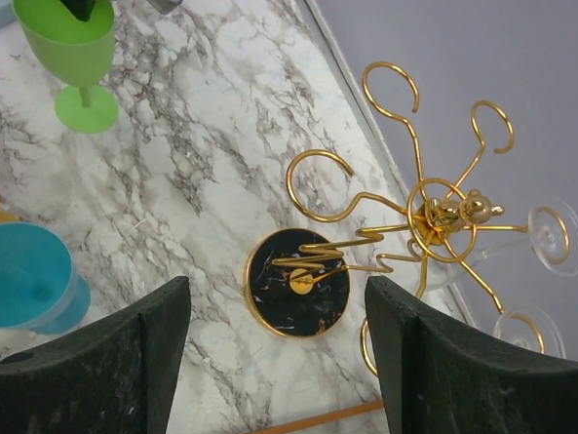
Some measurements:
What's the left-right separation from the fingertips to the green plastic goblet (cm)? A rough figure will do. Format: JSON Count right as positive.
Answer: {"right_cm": -20}
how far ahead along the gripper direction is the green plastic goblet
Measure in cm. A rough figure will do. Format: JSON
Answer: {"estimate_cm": 28}
